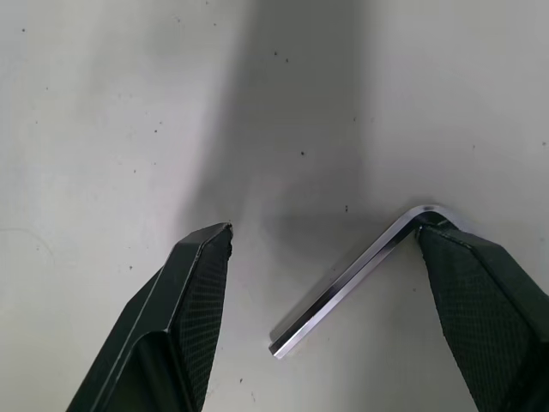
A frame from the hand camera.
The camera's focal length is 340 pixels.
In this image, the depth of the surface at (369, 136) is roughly 10.4 centimetres.
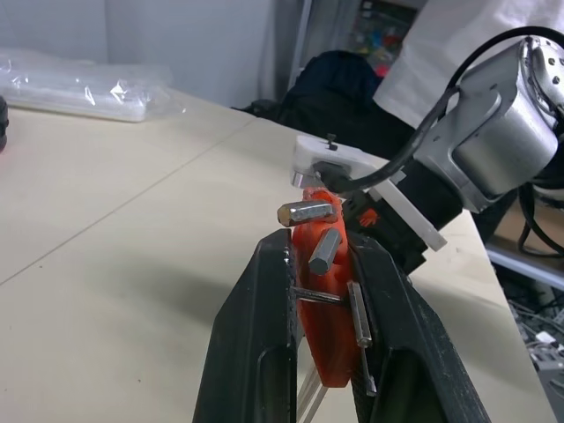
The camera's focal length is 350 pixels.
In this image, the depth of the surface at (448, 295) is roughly 34.0 centimetres.
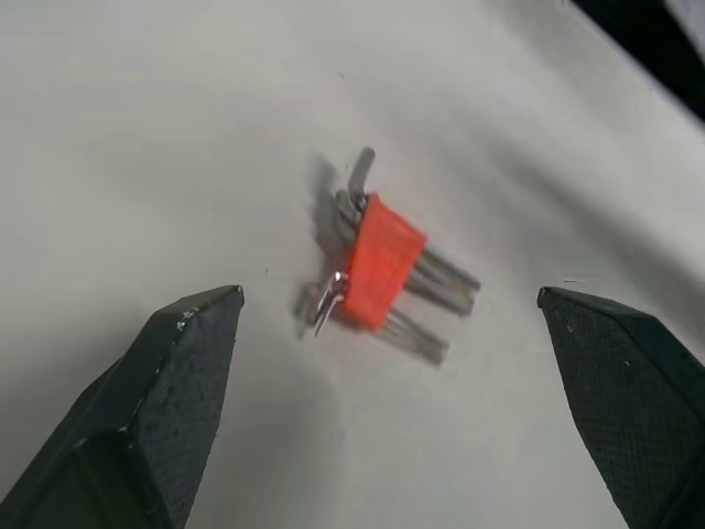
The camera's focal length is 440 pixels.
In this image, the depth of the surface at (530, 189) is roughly 24.9 centimetres.
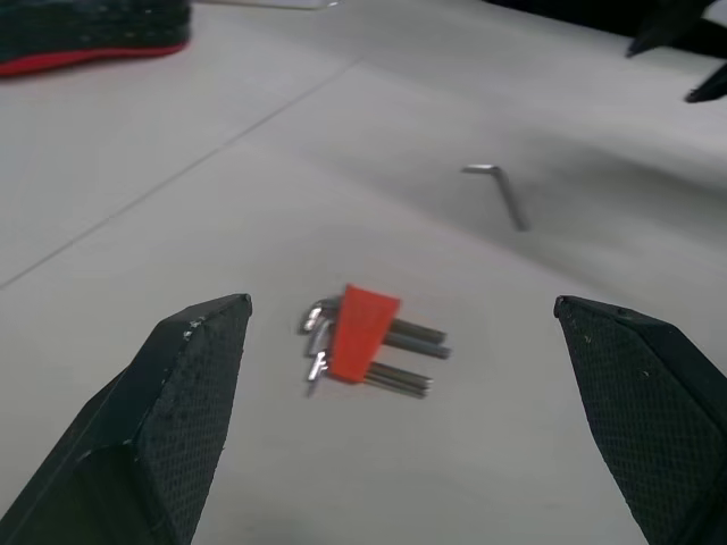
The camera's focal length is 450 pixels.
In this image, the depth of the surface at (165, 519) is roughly 6.1 centimetres.
